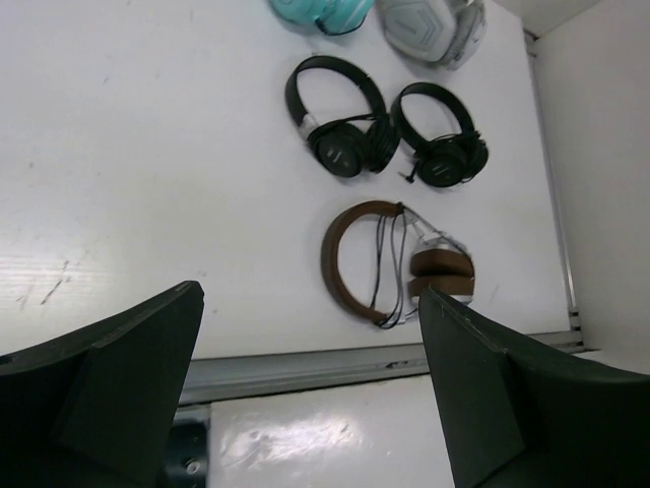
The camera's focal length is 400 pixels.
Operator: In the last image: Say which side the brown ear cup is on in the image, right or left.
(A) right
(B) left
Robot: (A) right
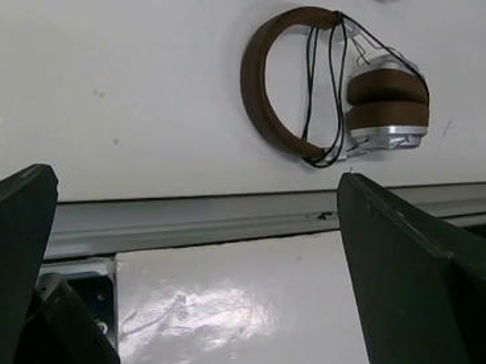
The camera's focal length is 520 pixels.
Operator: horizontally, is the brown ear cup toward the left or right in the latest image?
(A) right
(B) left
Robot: (A) right
